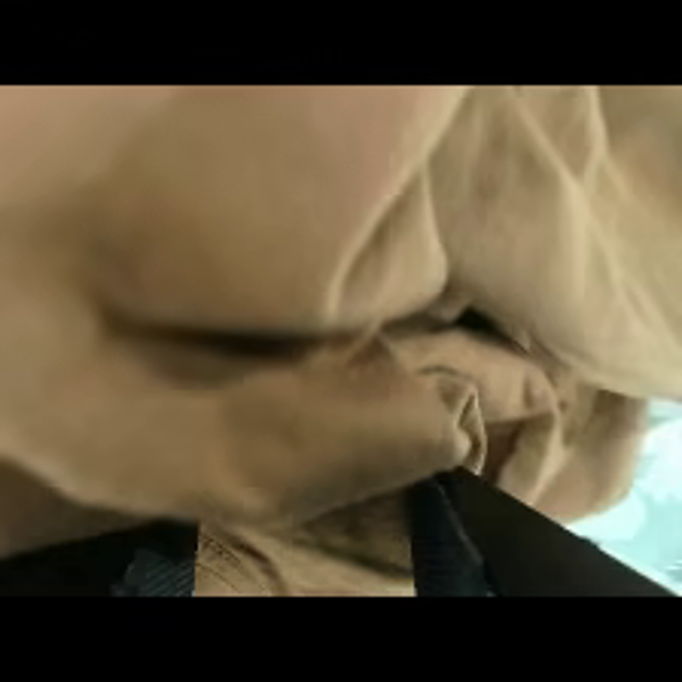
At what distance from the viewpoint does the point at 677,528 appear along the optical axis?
1.255 feet
